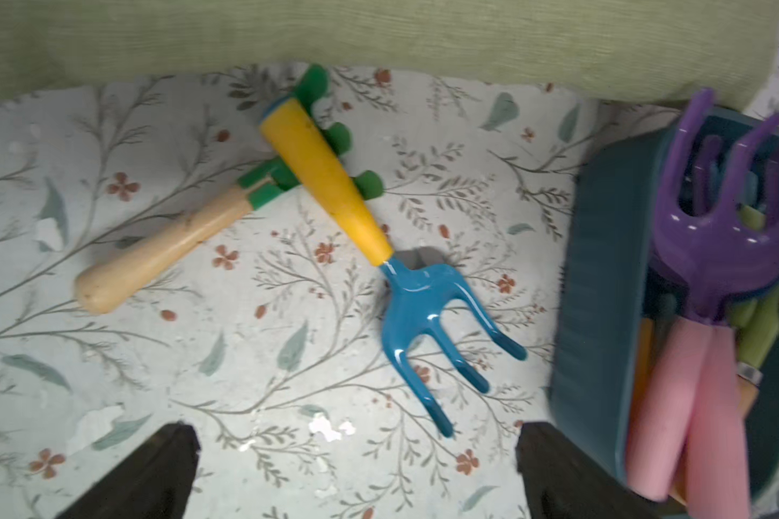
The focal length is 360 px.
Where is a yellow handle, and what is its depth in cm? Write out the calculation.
Pixel: (289, 130)
Edge pixels: (272, 106), (385, 261)
Apparent size = √((385 - 272)² + (261 - 106)²) = 192 px
Physical size ≈ 10.2 cm
Distance from the camera = focal length · physical size / apparent size = 360 · 10.2 / 192 = 19.1 cm
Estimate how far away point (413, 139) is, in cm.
23.5
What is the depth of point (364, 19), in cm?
13.8
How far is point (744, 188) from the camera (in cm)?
22.8
